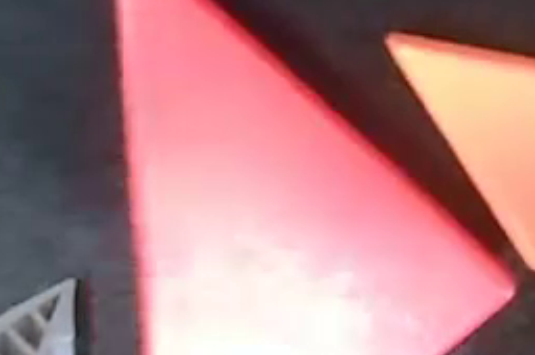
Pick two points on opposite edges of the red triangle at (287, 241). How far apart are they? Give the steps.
Real span ≈ 4.3 cm
Endpoints: (137, 253), (462, 228)
Span in pixels = √((462 − 137)² + (253 − 228)²) = 326 px
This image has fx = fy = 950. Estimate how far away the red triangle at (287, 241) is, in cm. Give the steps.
Depth = focal length × real span / span in pixels = 950 × 4.3 / 326 = 12.5 cm
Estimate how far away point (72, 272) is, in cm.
13.4
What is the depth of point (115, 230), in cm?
13.2
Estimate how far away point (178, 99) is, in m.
0.121
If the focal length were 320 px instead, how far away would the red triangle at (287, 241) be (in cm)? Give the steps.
Depth = focal length × real span / span in pixels = 320 × 4.3 / 326 = 4.2 cm
